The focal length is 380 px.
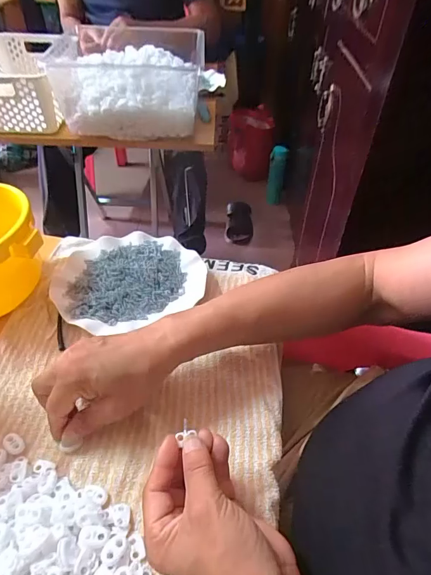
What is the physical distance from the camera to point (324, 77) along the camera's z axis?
111.2 cm

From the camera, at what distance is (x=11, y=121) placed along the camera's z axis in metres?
0.822

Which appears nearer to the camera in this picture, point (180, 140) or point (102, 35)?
point (180, 140)

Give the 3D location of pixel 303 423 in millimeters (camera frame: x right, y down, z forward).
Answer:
(103, 161, 424)

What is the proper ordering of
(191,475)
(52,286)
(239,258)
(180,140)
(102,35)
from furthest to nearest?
(239,258)
(102,35)
(180,140)
(52,286)
(191,475)

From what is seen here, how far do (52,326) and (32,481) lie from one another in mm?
194

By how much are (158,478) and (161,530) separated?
35mm

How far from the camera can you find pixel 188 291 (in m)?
0.489

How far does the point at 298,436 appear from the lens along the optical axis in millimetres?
413

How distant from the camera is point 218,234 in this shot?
1422 mm

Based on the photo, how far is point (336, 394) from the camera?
0.442 m

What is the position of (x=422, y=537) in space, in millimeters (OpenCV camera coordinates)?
(124, 150, 209)

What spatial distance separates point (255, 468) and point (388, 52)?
0.601m

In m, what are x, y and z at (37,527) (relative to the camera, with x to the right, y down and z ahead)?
(-0.137, 0.185, 0.273)

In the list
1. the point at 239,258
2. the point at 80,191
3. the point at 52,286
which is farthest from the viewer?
the point at 239,258

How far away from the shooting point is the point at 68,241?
1.862 feet

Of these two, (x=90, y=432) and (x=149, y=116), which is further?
(x=149, y=116)

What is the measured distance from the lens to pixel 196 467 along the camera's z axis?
0.264 m

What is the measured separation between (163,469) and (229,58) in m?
2.007

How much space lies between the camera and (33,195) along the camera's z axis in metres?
1.931

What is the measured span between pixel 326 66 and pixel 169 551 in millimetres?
1205

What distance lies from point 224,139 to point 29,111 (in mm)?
1052

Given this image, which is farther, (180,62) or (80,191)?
(80,191)
